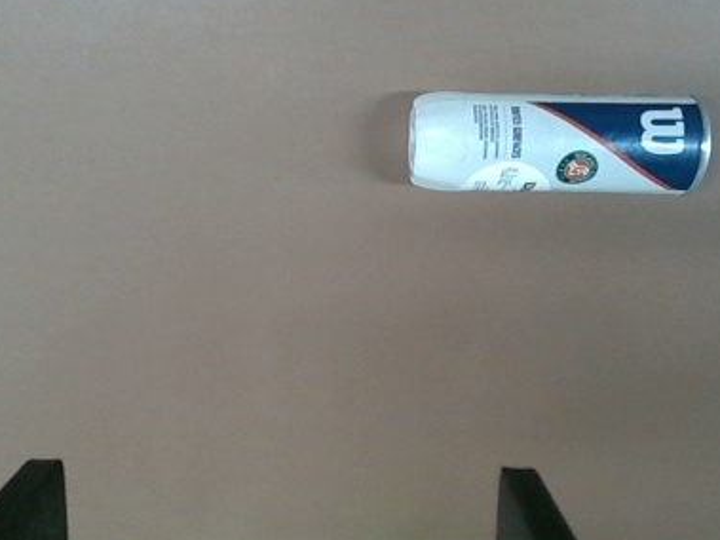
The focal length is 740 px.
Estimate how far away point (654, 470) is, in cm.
69.0
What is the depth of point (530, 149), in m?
0.532
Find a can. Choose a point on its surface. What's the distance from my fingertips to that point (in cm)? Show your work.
Where the fingertips would meet: pixel (282, 509), depth: about 16.4 cm
Can: pixel (472, 141), depth: about 53.2 cm
Ahead = object depth - fingertip depth = 53.2 - 16.4 = 36.8 cm
Right of the fingertips: about 11.4 cm
Down from the fingertips: about -12.6 cm
Straight-line distance = sqrt(ahead^2 + right^2 + down^2) = sqrt(36.8^2 + 11.4^2 + (-12.6)^2) = 40.5 cm
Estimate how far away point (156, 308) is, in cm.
65.4
